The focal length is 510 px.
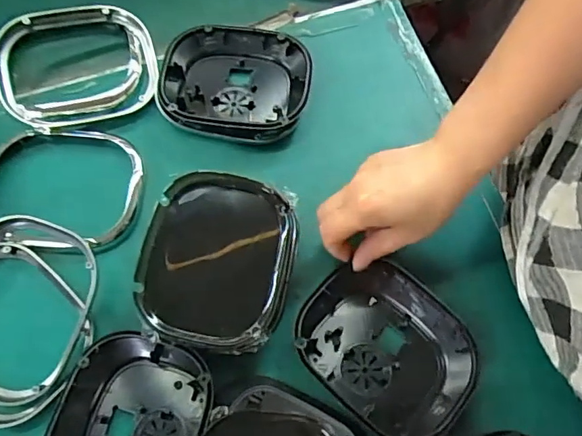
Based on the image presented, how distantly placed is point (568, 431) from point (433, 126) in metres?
0.296

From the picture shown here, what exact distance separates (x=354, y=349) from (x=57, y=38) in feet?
1.389

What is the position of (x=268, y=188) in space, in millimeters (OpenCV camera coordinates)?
(-19, -25, 433)

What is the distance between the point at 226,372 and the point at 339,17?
1.250 feet

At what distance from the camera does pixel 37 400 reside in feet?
1.334

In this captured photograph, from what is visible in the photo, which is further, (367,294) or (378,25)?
(378,25)

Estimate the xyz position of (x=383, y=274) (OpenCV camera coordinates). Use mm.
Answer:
(80, 49, 444)

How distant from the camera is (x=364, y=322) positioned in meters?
0.430

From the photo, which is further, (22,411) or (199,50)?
(199,50)

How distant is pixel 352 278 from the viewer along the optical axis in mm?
445

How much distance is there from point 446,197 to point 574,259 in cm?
9.5

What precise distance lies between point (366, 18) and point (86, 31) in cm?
29.3

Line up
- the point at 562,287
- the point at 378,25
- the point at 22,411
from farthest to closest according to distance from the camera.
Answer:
1. the point at 378,25
2. the point at 22,411
3. the point at 562,287

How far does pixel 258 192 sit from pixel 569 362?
10.21 inches

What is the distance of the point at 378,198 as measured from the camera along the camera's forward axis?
37.3cm

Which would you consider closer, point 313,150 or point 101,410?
point 101,410

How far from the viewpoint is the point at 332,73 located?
529 millimetres

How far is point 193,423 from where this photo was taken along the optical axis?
1.309ft

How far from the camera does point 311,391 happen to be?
416 mm

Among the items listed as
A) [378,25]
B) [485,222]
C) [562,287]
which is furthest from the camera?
[378,25]

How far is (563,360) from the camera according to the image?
1.156 feet

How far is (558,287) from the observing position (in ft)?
1.090

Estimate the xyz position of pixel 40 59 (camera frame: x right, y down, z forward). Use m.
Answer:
(-0.256, -0.163, 0.526)
